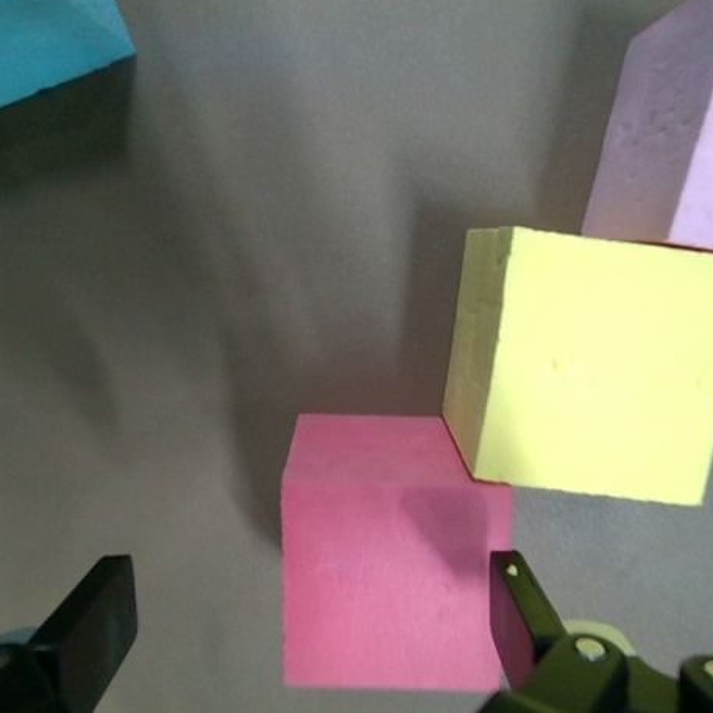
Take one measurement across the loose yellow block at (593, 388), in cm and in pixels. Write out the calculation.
Real size ~ 6.2 cm
Opposite edges: (580, 493), (613, 240)
Size in pixels = sqrt((613 - 580)**2 + (493 - 240)**2) = 255 px
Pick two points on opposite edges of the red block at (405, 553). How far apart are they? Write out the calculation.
Real size ~ 5.4 cm
Opposite edges: (283, 553), (503, 553)
Size in pixels = 503 - 283 = 220 px
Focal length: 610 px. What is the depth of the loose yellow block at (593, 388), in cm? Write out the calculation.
Depth = focal length * real size / size in pixels = 610 * 6.2 / 255 = 14.8 cm
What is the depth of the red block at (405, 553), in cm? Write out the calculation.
Depth = focal length * real size / size in pixels = 610 * 5.4 / 220 = 15.0 cm
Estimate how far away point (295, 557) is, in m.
0.152
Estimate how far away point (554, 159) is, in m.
0.192
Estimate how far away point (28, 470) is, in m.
0.210
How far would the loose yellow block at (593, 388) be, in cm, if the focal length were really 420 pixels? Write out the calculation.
Depth = focal length * real size / size in pixels = 420 * 6.2 / 255 = 10.2 cm
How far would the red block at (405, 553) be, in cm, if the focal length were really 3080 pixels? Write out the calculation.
Depth = focal length * real size / size in pixels = 3080 * 5.4 / 220 = 75.6 cm
